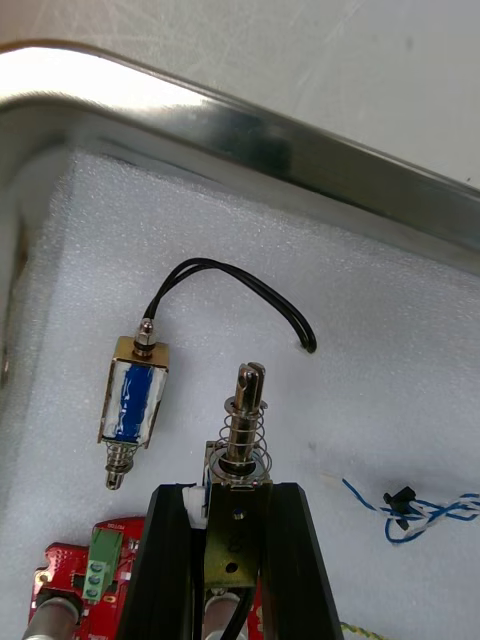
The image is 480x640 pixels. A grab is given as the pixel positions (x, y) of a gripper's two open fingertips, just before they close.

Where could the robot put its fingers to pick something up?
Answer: [[75, 394], [192, 422]]

